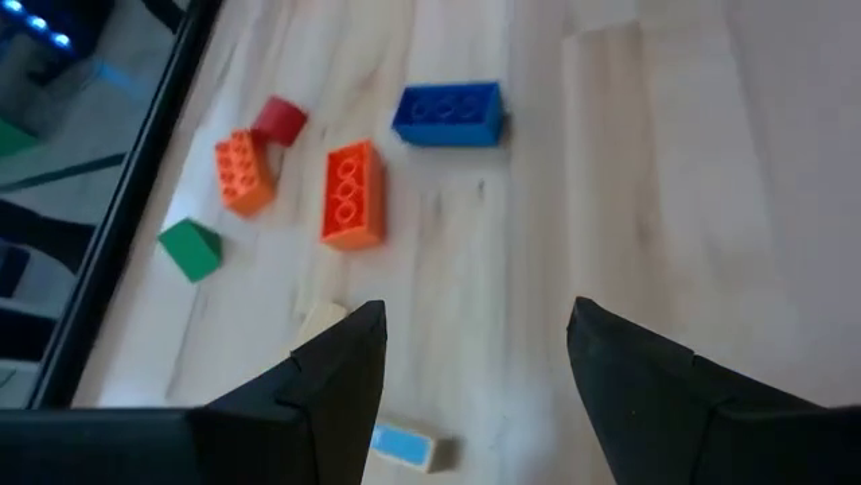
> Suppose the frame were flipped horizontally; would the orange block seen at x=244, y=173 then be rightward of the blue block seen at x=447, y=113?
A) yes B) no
A
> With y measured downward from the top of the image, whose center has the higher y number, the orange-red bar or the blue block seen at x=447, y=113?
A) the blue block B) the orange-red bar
B
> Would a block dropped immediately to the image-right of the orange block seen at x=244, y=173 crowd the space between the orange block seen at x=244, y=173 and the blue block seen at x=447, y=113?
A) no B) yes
B
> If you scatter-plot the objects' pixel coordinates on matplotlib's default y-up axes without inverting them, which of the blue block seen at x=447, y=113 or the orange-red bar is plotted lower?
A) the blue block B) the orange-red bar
A
